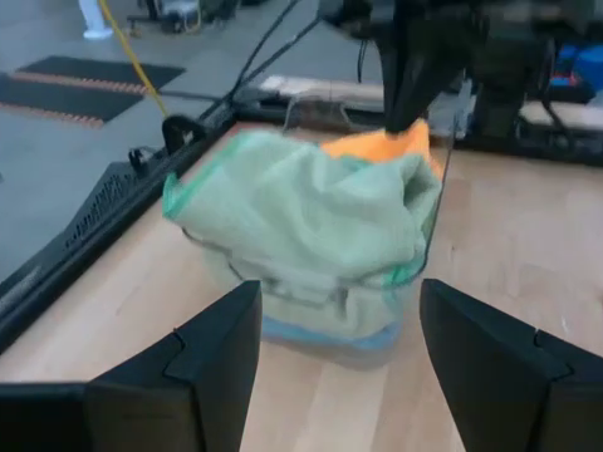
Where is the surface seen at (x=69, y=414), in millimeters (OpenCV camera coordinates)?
(-20, 17, 36)

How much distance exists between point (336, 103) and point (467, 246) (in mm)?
320

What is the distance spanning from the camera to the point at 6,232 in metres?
1.836

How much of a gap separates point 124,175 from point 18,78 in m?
3.058

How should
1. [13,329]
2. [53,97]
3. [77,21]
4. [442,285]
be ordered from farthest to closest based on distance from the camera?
[77,21] → [53,97] → [13,329] → [442,285]

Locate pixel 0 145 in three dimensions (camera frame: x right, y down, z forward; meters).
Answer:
(-1.827, -0.491, 2.468)

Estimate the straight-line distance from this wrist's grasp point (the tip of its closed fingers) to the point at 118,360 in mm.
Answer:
275

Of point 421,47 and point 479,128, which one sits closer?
point 421,47

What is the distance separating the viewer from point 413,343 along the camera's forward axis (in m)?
0.313

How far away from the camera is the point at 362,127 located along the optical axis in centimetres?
57.8

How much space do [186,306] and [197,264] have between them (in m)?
0.052

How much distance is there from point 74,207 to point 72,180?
26.3cm

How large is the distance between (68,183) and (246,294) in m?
2.348

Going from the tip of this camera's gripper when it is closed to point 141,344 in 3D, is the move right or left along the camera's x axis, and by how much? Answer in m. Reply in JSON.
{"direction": "left", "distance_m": 0.141}

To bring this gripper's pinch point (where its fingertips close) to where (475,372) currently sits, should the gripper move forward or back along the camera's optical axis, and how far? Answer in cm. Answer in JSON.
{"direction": "back", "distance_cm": 3.1}

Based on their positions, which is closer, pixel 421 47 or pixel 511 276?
pixel 421 47

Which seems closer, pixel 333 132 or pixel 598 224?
pixel 598 224

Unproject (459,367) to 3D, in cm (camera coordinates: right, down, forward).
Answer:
(3.3, 3.0, 8.4)

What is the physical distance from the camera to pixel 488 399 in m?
0.074

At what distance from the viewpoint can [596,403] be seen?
5.0cm

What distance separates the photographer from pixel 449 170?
487 mm

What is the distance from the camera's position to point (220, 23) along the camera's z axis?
4.094 metres

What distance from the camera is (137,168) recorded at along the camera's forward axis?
106.0cm

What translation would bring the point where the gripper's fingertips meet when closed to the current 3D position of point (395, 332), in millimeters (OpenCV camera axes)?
(63, 64, 212)

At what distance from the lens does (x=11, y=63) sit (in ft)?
11.677

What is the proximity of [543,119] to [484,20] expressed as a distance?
33.5cm

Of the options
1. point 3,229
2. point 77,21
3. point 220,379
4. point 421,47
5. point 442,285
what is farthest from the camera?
point 77,21
